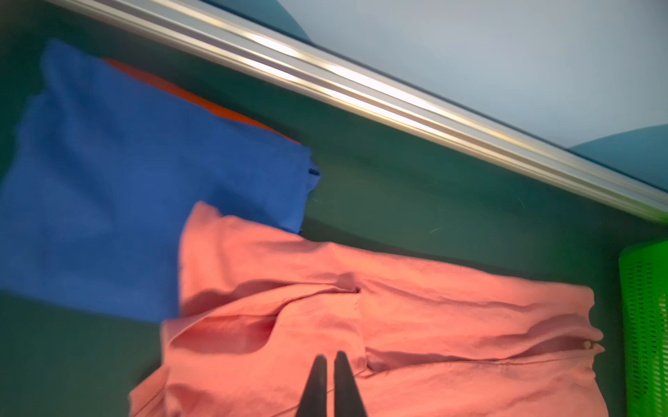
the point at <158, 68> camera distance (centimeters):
27.6
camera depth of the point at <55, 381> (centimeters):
21.7
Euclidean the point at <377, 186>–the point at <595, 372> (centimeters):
47.7
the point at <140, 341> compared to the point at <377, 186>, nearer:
point at <140, 341>
